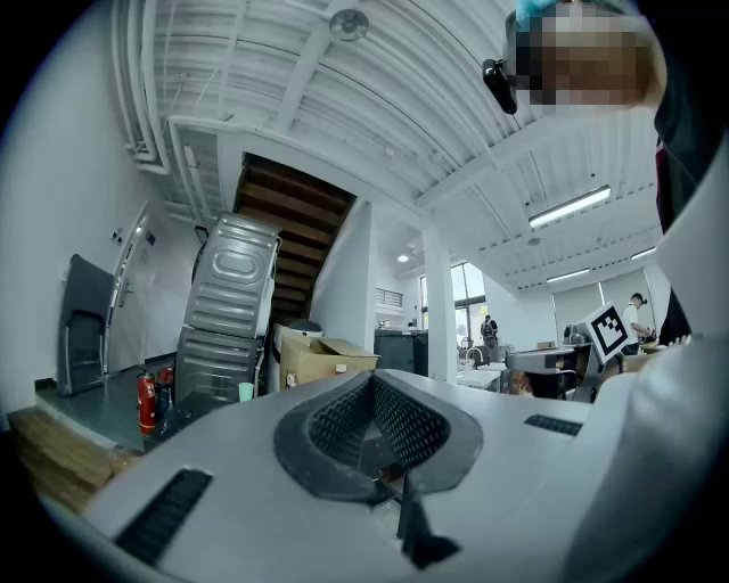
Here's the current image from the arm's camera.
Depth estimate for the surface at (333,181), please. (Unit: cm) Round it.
About 153 cm
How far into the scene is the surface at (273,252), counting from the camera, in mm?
About 1164 mm
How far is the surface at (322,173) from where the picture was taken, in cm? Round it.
About 143 cm
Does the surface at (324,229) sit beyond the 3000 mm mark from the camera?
No
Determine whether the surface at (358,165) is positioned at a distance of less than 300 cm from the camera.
Yes
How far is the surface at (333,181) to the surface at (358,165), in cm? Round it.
About 29 cm
